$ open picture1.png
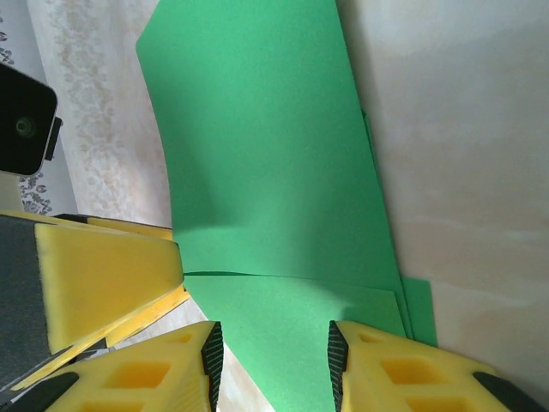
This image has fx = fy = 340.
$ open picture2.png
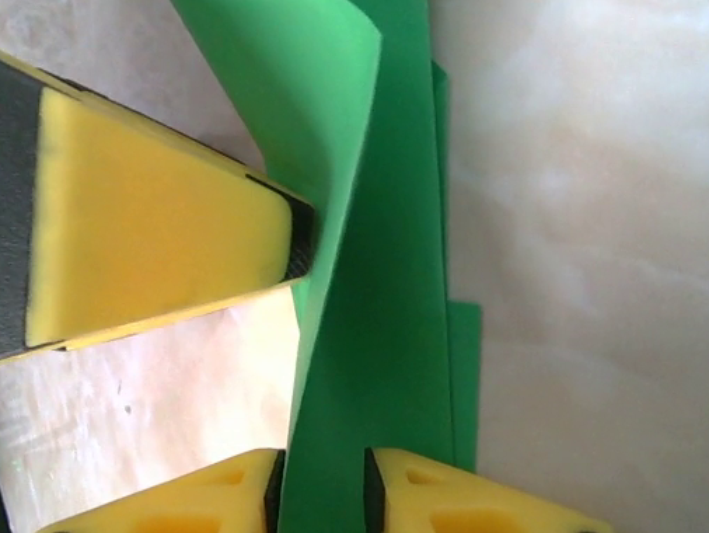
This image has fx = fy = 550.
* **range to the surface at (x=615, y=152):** 7.4 centimetres.
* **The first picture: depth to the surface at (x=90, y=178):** 39.2 centimetres.
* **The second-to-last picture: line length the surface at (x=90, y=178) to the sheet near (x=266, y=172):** 36.2 centimetres.
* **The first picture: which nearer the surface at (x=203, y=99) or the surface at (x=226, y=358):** The surface at (x=203, y=99).
